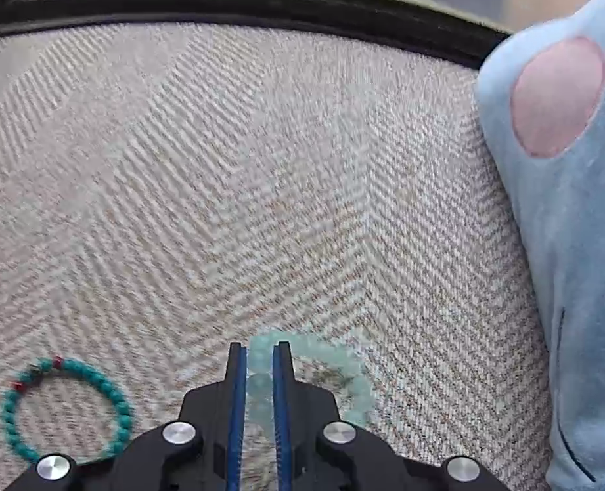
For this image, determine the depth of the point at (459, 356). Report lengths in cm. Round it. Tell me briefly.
About 18 cm.
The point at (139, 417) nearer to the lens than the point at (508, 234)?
Yes.
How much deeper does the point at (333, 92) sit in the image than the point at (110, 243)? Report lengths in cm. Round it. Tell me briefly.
Roughly 9 cm.
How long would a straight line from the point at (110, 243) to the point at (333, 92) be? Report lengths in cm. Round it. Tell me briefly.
Close to 19 cm.
